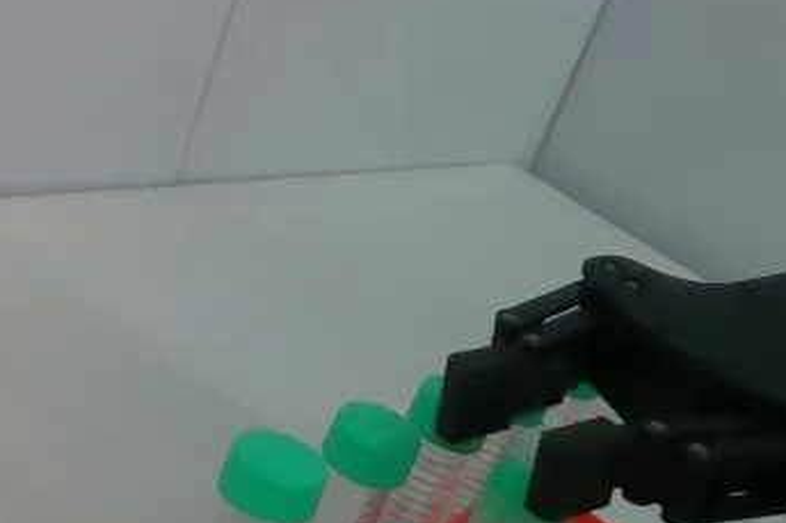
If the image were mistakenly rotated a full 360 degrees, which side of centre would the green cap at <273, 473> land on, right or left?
Left.

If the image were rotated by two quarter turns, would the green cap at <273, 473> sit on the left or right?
Right.

